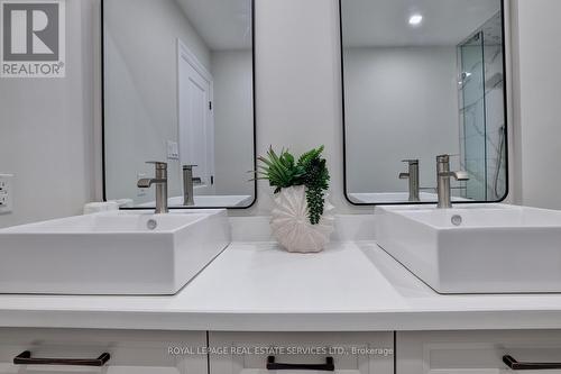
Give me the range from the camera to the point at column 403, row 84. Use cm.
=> 123.6 cm
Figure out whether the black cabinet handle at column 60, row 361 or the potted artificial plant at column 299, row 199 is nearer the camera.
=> The black cabinet handle
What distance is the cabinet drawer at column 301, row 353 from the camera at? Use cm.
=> 73.3 cm
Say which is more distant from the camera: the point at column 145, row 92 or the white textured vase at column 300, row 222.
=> The point at column 145, row 92
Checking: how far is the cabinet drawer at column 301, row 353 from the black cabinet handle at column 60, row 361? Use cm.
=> 46.5 cm
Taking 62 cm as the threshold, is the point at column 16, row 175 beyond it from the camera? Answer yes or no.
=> Yes
